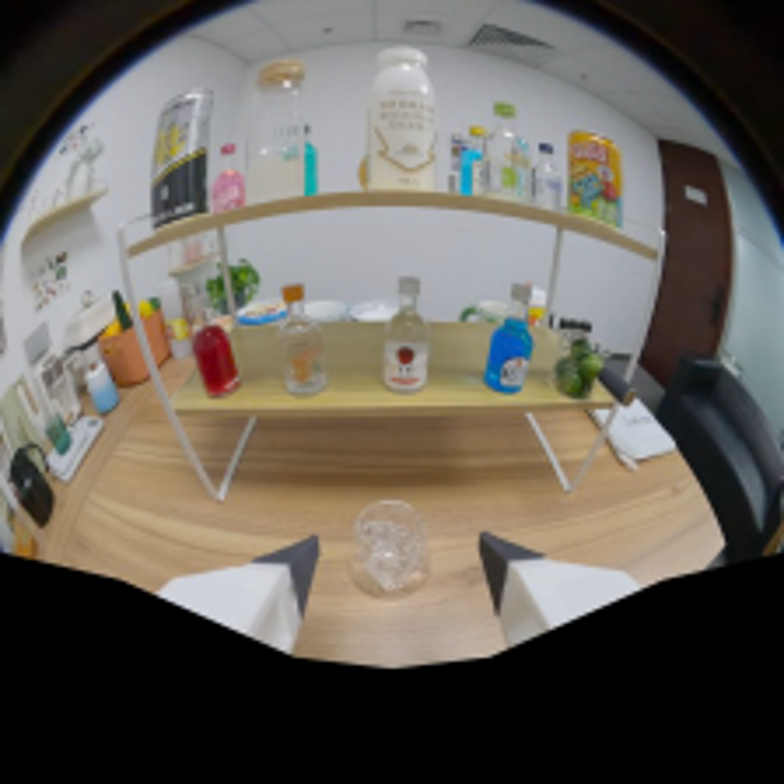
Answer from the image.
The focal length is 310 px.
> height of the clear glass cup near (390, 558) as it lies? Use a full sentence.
As it sits, the clear glass cup near (390, 558) is 3 inches tall.
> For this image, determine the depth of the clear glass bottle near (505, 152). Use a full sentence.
The photo places the clear glass bottle near (505, 152) at a depth of 6 inches.
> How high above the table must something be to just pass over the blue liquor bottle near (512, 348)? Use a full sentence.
The top of the blue liquor bottle near (512, 348) is 10 inches above the table.
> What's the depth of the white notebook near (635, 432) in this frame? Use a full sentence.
The photo places the white notebook near (635, 432) at a depth of 17 inches.
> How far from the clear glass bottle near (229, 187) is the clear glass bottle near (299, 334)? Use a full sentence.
The Euclidean distance from the clear glass bottle near (299, 334) to the clear glass bottle near (229, 187) measures 8 inches.
